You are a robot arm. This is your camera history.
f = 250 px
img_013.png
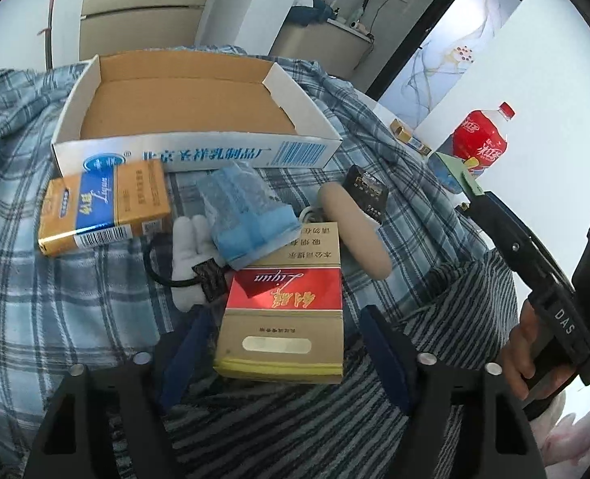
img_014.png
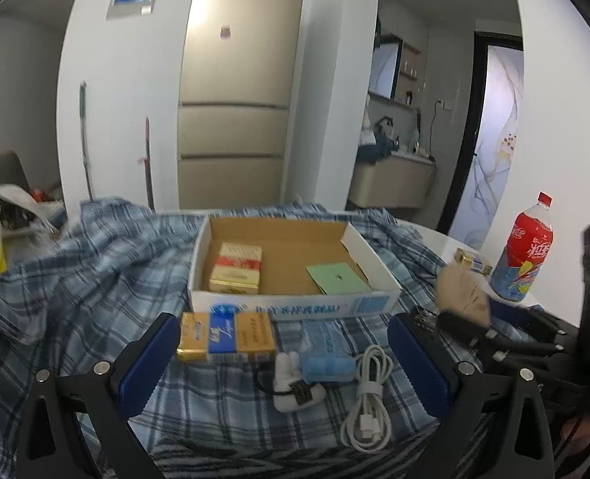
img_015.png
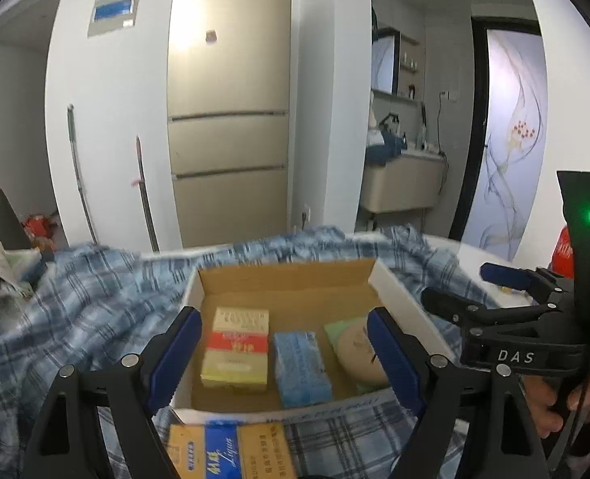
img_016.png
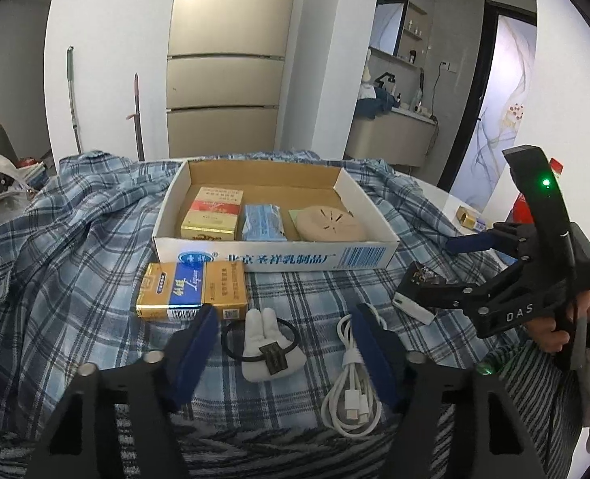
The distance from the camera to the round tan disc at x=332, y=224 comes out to 0.271 meters.
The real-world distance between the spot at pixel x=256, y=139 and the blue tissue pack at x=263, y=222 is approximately 1.004 meters.
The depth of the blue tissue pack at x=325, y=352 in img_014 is 0.181 meters.
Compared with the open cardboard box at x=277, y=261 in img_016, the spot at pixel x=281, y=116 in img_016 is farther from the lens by 1.358 meters.
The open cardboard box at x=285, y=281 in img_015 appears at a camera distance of 0.310 meters.
